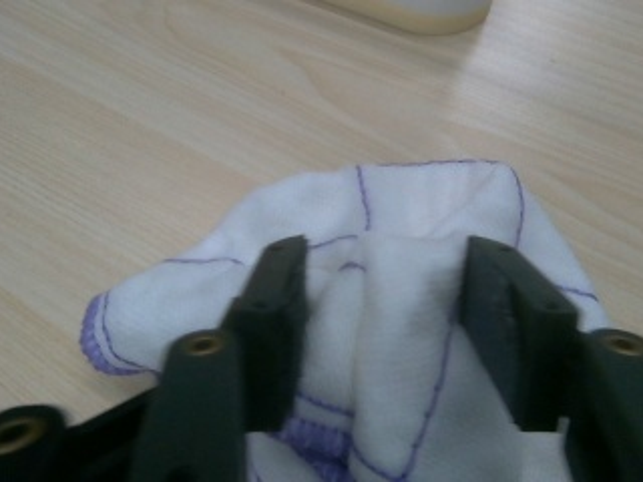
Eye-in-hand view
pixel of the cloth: (422, 215)
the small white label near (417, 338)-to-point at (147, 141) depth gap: No small white label visible.
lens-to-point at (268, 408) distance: 7.4 centimeters.
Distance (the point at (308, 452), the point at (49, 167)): 15.5 centimeters.
